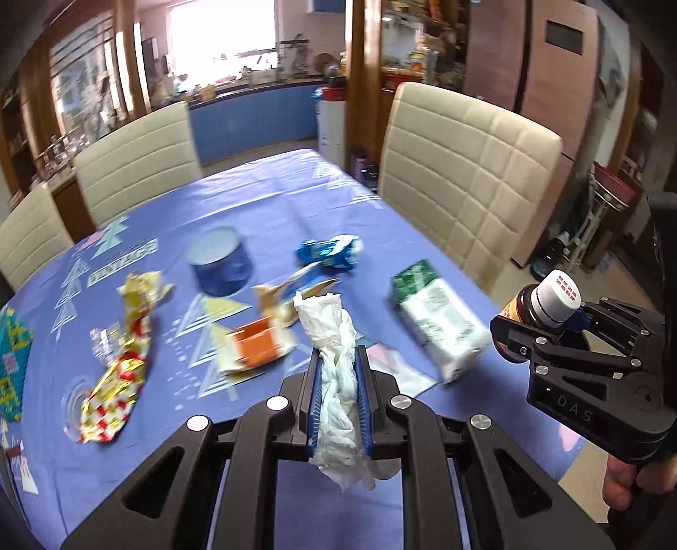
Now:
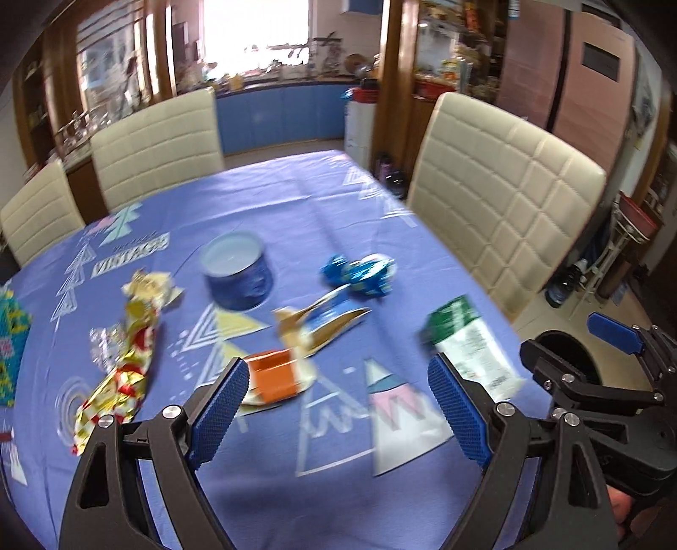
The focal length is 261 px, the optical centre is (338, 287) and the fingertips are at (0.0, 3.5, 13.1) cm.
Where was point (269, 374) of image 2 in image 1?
[250, 342]
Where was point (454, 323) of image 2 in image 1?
[416, 284]
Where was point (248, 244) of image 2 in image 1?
[227, 236]
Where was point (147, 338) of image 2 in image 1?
[144, 326]
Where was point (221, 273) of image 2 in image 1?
[205, 261]
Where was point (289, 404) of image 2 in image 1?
[273, 370]
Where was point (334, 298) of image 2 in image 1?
[306, 275]
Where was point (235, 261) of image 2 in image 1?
[217, 250]
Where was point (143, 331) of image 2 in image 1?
[140, 320]
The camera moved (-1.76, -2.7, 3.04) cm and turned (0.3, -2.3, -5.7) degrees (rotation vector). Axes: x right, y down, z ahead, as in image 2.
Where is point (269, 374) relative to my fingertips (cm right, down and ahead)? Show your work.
Same point in image 1: (250, 342)
Lens distortion: too large to triangulate
Depth by eye ≈ 19.1 cm
Right of the camera ≈ -5.4 cm
Down from the camera ≈ 6.7 cm
From the fingertips = (right, down, depth) - fingertips = (-5.4, 6.7, 19.1) - (0.0, 3.5, 13.1) = (-5.4, 3.2, 6.0) cm
Between the fingers? no
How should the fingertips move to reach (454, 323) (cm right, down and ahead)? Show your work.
Same point in image 1: (416, 284)
Lens distortion: too large to triangulate
Depth by eye ≈ 22.0 cm
Right of the camera ≈ 10.6 cm
Down from the camera ≈ 3.3 cm
From the fingertips = (right, down, depth) - fingertips = (10.6, 3.3, 22.0) - (0.0, 3.5, 13.1) = (10.6, -0.2, 8.9) cm
Between the fingers? no
